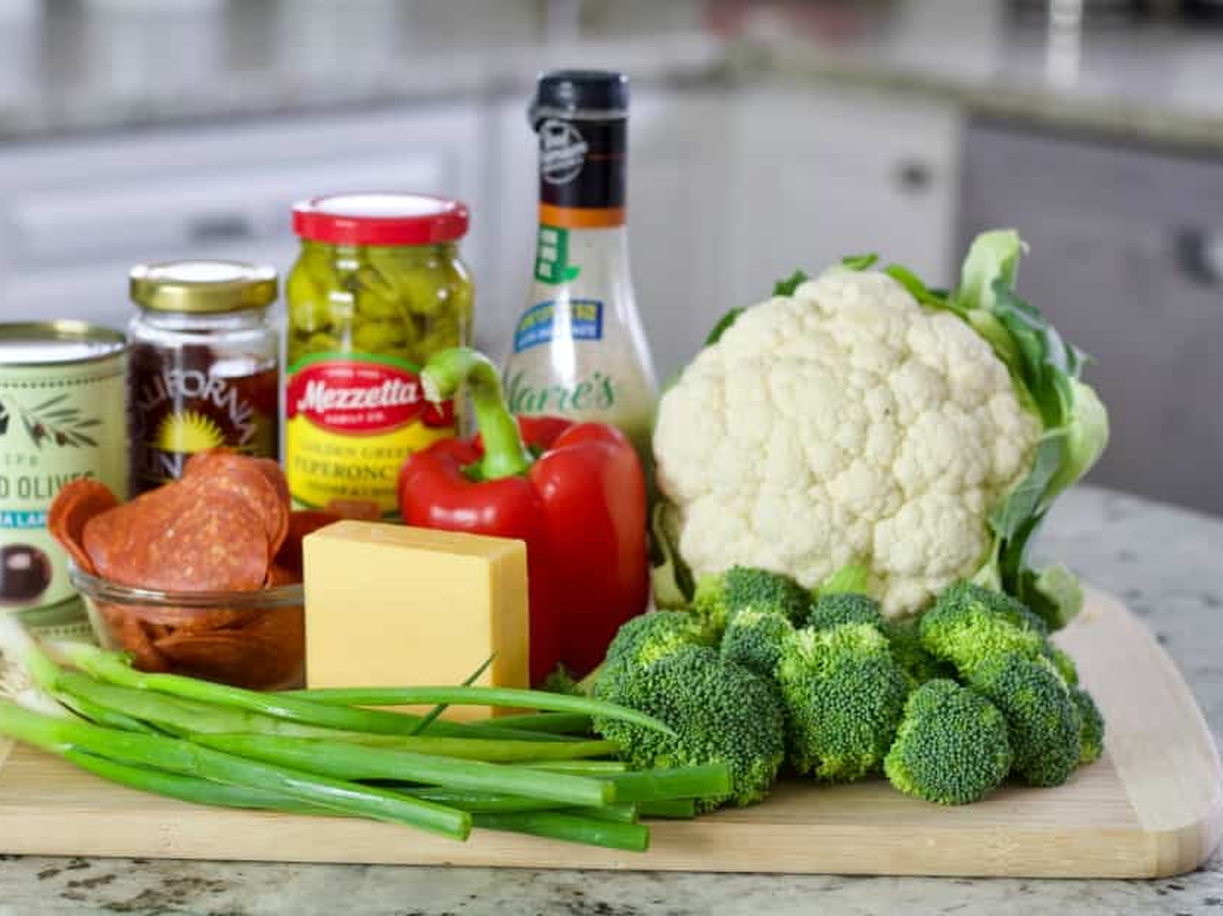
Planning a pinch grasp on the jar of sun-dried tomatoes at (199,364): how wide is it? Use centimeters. 5.4cm
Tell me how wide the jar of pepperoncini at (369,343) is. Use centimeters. 6.6cm
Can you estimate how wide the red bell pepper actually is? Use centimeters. 8.6cm
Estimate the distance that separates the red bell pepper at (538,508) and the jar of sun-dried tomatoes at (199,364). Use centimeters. 13.7cm
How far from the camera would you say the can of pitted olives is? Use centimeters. 115.7cm
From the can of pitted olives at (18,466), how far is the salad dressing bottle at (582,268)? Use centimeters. 23.1cm
